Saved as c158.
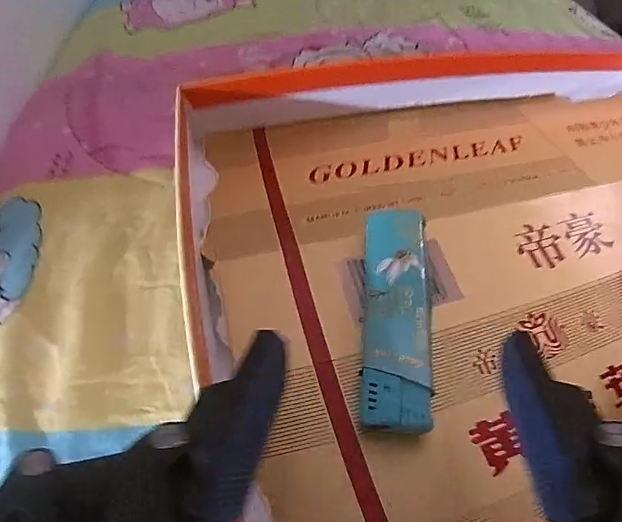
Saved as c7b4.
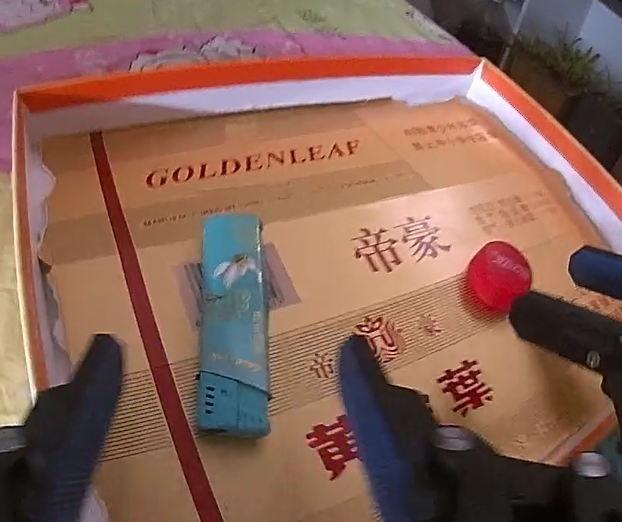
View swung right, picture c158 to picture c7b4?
yes
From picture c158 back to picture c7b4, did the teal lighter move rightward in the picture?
no
